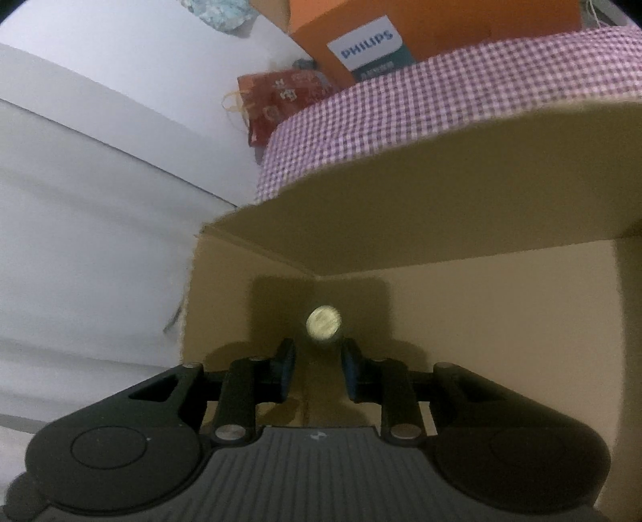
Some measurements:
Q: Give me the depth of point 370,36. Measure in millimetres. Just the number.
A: 300
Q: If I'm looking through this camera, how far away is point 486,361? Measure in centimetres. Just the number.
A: 14.5
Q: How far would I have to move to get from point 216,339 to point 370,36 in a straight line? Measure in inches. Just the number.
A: 15.7
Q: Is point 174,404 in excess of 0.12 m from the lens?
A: No
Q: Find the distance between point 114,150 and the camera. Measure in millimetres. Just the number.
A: 798
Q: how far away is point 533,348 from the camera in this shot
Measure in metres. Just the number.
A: 0.129
